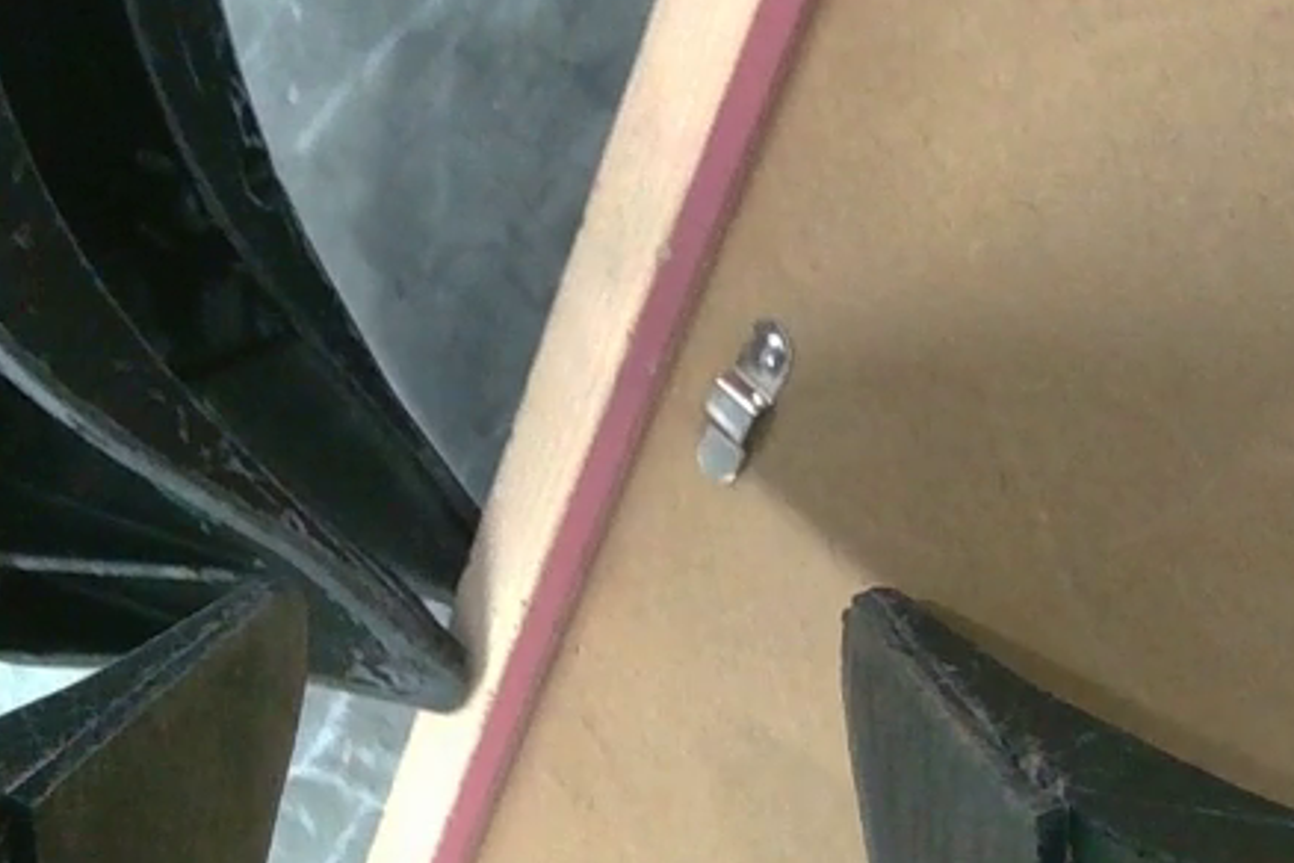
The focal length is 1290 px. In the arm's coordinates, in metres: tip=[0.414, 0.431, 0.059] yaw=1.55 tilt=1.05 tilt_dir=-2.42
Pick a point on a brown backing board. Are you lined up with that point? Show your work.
Brown backing board: at (1292, 232)
Where the gripper would land if lowered straight down: (762, 563)
Offset right in the image ≈ 0.062 m
Offset up in the image ≈ 0.043 m
Image right, in the arm's axes = (cos(yaw), sin(yaw)) = (cos(1.55), sin(1.55)) = (0.021, 1.000)
Image up, in the arm's axes = (-sin(yaw), cos(yaw)) = (-1.000, 0.021)
Move = offset right × image right + offset up × image up = 0.062 × (0.021, 1.000) + 0.043 × (-1.000, 0.021) = (-0.042, 0.063) m
Target = tip + move = (0.414, 0.431) + (-0.042, 0.063) = (0.372, 0.494) m
Distance to move = √((-0.042)² + 0.063²) = 0.076 m
Lined up (within 0.02 m)? 0.076 ≥ 0.02, so no
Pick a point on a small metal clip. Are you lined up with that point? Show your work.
Small metal clip: at (743, 394)
Where the gripper would land if lowered straight down: (762, 563)
Offset right in the image ≈ -0.002 m
Offset up in the image ≈ 0.022 m
Image right, in the arm's axes = (cos(yaw), sin(yaw)) = (cos(1.55), sin(1.55)) = (0.021, 1.000)
Image up, in the arm's axes = (-sin(yaw), cos(yaw)) = (-1.000, 0.021)
Move = offset right × image right + offset up × image up = -0.002 × (0.021, 1.000) + 0.022 × (-1.000, 0.021) = (-0.022, -0.002) m
Target = tip + move = (0.414, 0.431) + (-0.022, -0.002) = (0.392, 0.429) m
Distance to move = √((-0.022)² + (-0.002)²) = 0.022 m
Lined up (within 0.02 m)? 0.022 ≥ 0.02, so no
